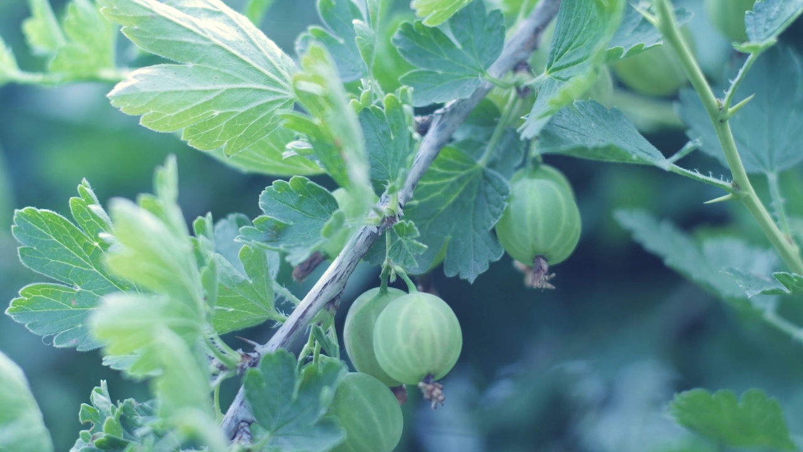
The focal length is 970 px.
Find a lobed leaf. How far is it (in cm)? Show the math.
Pixel: (701, 255)
Endpoints: (614, 215), (770, 298)
Size in pixels = sqrt((770 - 614)**2 + (298 - 215)**2) = 177 px
True size ~ 3.7 cm
Depth = focal length * true size / size in pixels = 970 * 3.7 / 177 = 20.3 cm
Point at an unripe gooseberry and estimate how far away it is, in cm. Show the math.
Pixel: (539, 220)
Endpoints: (538, 169), (541, 286)
Size in pixels = sqrt((541 - 538)**2 + (286 - 169)**2) = 117 px
True size ~ 1.9 cm
Depth = focal length * true size / size in pixels = 970 * 1.9 / 117 = 15.8 cm
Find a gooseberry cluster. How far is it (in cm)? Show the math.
Pixel: (393, 361)
Endpoints: (352, 451), (423, 294)
Size in pixels = sqrt((423 - 352)**2 + (451 - 294)**2) = 172 px
True size ~ 2.6 cm
Depth = focal length * true size / size in pixels = 970 * 2.6 / 172 = 14.7 cm
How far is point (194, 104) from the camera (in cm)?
15.1
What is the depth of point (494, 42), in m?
0.155
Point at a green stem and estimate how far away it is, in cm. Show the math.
Pixel: (500, 127)
Endpoints: (482, 166), (516, 93)
Size in pixels = sqrt((516 - 482)**2 + (166 - 93)**2) = 81 px
True size ~ 1.4 cm
Depth = focal length * true size / size in pixels = 970 * 1.4 / 81 = 16.8 cm
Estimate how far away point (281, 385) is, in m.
0.138
